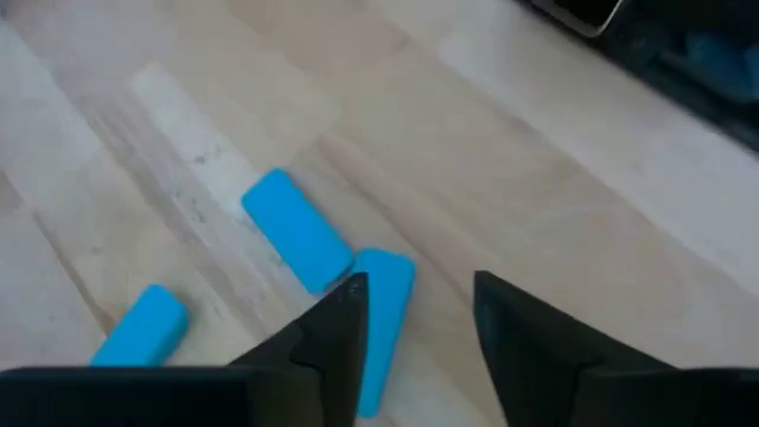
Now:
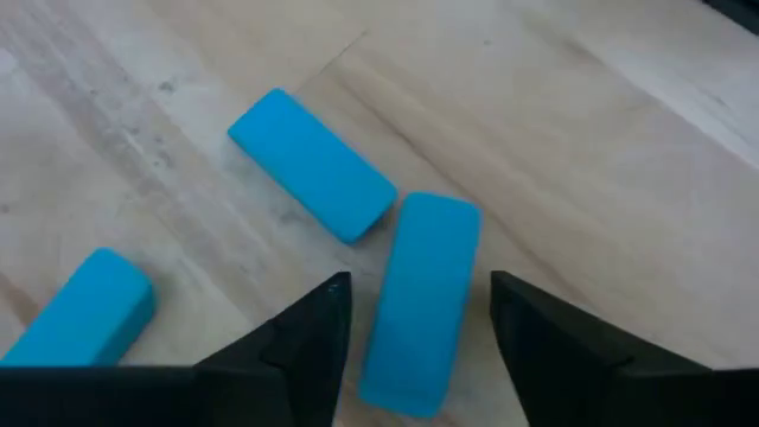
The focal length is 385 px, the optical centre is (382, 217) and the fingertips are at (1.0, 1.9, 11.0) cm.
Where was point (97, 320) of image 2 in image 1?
[149, 335]
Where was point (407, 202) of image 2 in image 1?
[361, 256]
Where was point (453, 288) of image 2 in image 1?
[389, 323]
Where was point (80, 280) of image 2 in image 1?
[141, 304]
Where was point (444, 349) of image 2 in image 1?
[379, 367]
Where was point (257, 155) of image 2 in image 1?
[259, 219]
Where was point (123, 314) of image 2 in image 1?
[166, 332]
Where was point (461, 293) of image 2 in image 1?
[397, 323]
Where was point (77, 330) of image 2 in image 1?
[137, 341]
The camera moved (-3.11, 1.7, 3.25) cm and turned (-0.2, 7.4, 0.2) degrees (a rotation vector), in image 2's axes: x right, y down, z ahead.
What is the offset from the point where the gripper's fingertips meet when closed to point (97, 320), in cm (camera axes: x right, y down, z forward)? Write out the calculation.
Same point in image 1: (149, 335)
Lens distortion: small
Corrected for the turn = (149, 335) rotated by (0.2, -7.4, -0.2) degrees = (76, 346)
Shift in y = 346 - 320 = 26 px
Pixels from centre = 346 - 217 = 129 px
Depth = (focal length * move down - pixels from centre * move ahead) / shift = (385 * 1.7 - 129 * 3.25) / 26 = (654.5 - 419.25) / 26 = 235.25 / 26 = 9.0 cm
Right of the camera = (x - centre x) * depth / focal length = (97 - 382) * 9.0 / 385 = -6.7 cm
Down from the camera = (y - centre y) * depth / focal length = (320 - 217) * 9.0 / 385 = 2.4 cm
Offset = (right, down, depth) - fingertips = (-6.7, 2.4, 9.0) - (1.0, 1.9, 11.0) = (-7.7, 0.5, -2.0) cm
If I closed now, would that point be between the fingertips? no
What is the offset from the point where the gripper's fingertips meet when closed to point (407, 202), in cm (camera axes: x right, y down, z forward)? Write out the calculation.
Same point in image 1: (361, 256)
Lens distortion: small
Corrected for the turn = (361, 256) rotated by (0.2, -7.4, -0.2) degrees = (311, 255)
Shift in x = 311 - 407 = -96 px
Pixels from centre = 311 - 382 = -71 px
Depth = (focal length * move right - pixels from centre * move ahead) / shift = (385 * (-3.11) - (-71) * 3.25) / (-96) = (-1197.35 - (-230.75)) / (-96) = -966.6 / (-96) = 10.1 cm
Right of the camera = (x - centre x) * depth / focal length = (407 - 382) * 10.1 / 385 = 0.7 cm
Down from the camera = (y - centre y) * depth / focal length = (202 - 217) * 10.1 / 385 = -0.4 cm
Offset = (right, down, depth) - fingertips = (0.7, -0.4, 10.1) - (1.0, 1.9, 11.0) = (-0.3, -2.3, -0.9) cm
If I closed now, would that point be between the fingertips? no
